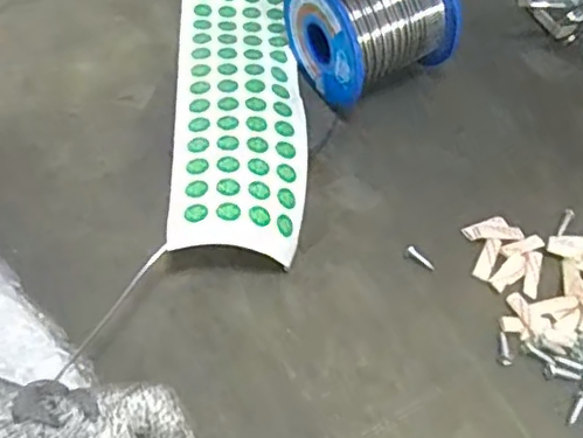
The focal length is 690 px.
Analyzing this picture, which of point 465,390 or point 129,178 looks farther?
point 129,178

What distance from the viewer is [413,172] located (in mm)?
331

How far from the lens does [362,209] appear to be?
0.316 metres

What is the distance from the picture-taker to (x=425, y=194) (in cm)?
32.3

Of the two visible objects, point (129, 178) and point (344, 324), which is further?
point (129, 178)

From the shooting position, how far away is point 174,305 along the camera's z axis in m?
0.287

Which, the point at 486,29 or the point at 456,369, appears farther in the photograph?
the point at 486,29

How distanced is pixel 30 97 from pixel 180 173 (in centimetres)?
10.2

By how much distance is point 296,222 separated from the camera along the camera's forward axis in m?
0.297

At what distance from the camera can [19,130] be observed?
12.99 inches

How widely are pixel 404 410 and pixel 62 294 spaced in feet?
0.478

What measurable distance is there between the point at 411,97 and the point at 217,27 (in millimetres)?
108

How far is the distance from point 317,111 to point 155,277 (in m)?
0.113

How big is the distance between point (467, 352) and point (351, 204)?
0.271 feet

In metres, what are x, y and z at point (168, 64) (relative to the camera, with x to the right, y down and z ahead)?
(-0.063, -0.079, 0.354)

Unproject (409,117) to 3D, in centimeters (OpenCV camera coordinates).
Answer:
(6.0, -5.1, 34.8)

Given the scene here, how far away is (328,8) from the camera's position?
0.302m

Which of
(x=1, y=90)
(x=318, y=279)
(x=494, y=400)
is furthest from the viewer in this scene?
(x=1, y=90)

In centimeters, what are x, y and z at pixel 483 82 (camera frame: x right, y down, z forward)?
(10.1, -7.2, 36.1)

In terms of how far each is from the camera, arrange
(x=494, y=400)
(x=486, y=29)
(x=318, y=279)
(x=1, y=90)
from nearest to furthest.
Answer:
(x=494, y=400) < (x=318, y=279) < (x=1, y=90) < (x=486, y=29)

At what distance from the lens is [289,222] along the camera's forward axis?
0.956ft

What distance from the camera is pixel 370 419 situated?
0.265m
